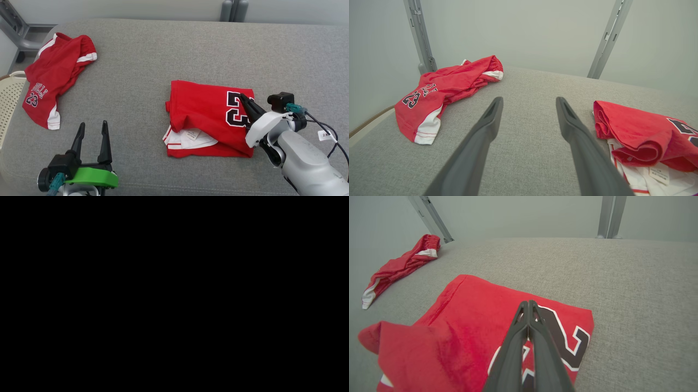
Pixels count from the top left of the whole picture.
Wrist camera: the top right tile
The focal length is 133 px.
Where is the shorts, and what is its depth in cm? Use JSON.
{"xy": [441, 87], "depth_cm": 26.1}
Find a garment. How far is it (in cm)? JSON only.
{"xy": [643, 130], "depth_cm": 21.9}
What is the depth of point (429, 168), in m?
0.180
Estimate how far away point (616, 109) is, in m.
0.256
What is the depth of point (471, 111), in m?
0.270
